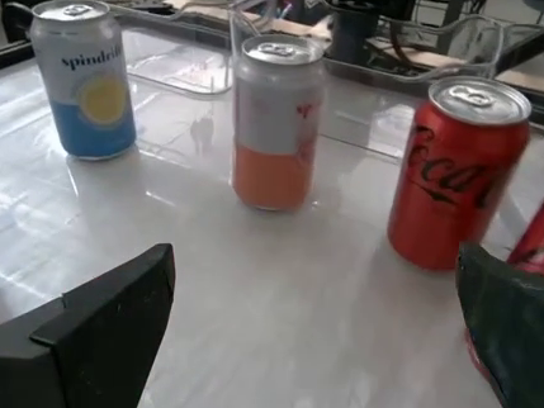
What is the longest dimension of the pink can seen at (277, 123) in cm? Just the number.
13.3
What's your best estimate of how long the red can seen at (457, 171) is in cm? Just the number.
12.9
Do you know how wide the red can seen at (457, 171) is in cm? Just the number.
6.2
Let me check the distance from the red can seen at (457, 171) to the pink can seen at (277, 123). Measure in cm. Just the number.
12.0
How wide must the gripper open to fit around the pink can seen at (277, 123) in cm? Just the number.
6.2
